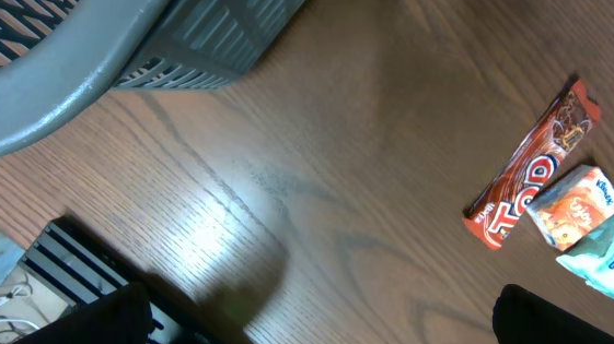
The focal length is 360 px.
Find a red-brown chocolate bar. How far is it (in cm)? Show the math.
Position in the image: (570, 118)
Edge pixels: (477, 236), (587, 96)
Size in pixels = √((587 - 477)² + (236 - 96)²) = 178 px
Physical size ≈ 17.2 cm
Depth = focal length × physical size / size in pixels = 360 × 17.2 / 178 = 34.8 cm
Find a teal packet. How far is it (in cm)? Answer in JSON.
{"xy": [611, 253], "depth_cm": 33.5}
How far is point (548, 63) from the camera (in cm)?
35.1
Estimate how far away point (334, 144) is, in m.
0.361
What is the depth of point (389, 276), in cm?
37.7
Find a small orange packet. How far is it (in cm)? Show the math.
Position in the image: (570, 210)
Edge pixels: (541, 231), (609, 181)
Size in pixels = √((609 - 541)² + (231 - 181)²) = 84 px
Physical size ≈ 7.7 cm
Depth = focal length × physical size / size in pixels = 360 × 7.7 / 84 = 33.0 cm
